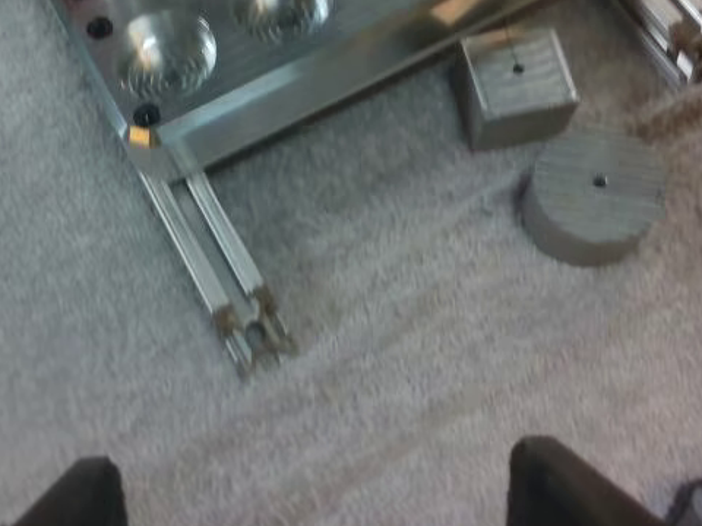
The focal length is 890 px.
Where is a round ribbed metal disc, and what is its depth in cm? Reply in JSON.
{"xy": [594, 200], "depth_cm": 34.4}
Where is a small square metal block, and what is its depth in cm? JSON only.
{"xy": [512, 81], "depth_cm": 36.5}
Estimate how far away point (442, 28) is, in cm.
36.9
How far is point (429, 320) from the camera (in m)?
0.36
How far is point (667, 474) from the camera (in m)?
0.33
